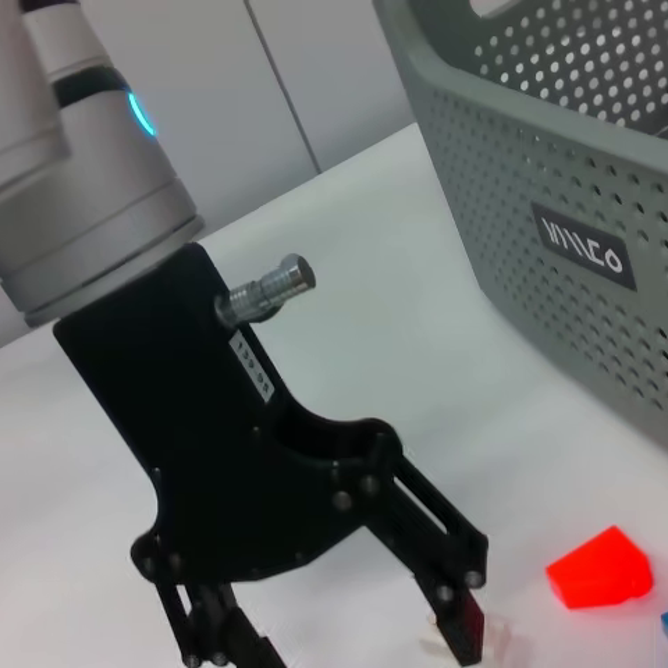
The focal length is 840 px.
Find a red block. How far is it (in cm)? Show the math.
Pixel: (604, 571)
Opposite edges: (562, 602), (641, 552)
Span in the image = sqrt((641 - 562)^2 + (602 - 552)^2) = 93 px
Real span ≈ 3.3 cm
Depth = focal length * real span / span in the image = 840 * 3.3 / 93 = 29.8 cm
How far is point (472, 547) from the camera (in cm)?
25.1
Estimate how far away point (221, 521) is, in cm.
23.8
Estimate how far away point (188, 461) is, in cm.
23.2
